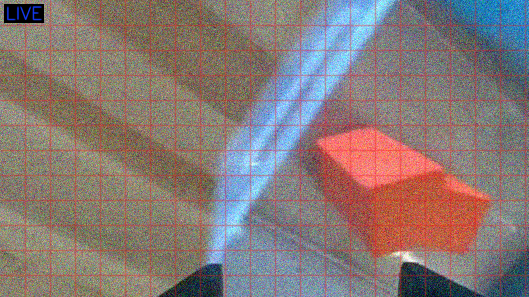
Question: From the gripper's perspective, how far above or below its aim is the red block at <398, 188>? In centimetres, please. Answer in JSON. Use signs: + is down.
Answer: {"down_cm": -1.0}

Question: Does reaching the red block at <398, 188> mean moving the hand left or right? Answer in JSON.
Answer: {"result": "right"}

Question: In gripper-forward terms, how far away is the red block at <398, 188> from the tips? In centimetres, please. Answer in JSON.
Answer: {"result_cm": 4.5}

